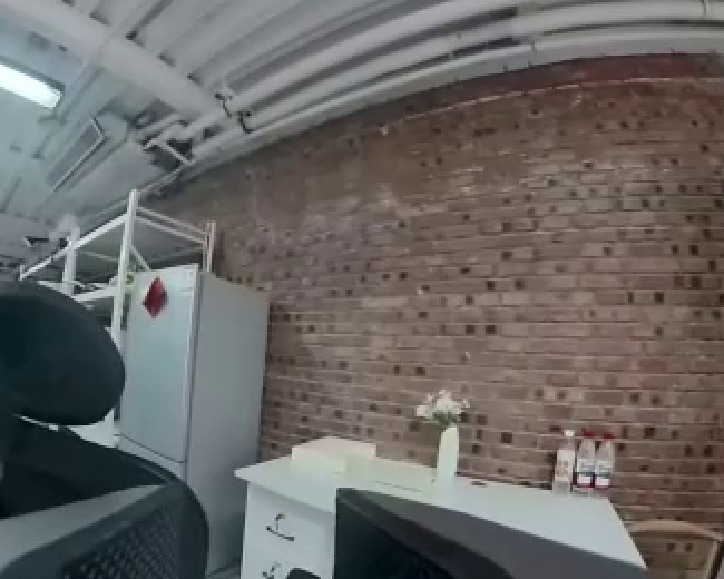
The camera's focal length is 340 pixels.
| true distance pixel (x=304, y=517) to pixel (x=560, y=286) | 1.3 metres |
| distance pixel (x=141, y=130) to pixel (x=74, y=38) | 1.0 metres |
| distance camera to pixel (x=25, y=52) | 1.3 metres |
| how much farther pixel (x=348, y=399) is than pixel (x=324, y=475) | 0.4 metres |
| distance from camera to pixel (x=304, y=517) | 0.9 metres |
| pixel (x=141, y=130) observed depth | 2.1 metres |
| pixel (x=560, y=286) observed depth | 1.3 metres |
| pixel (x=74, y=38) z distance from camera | 1.2 metres |
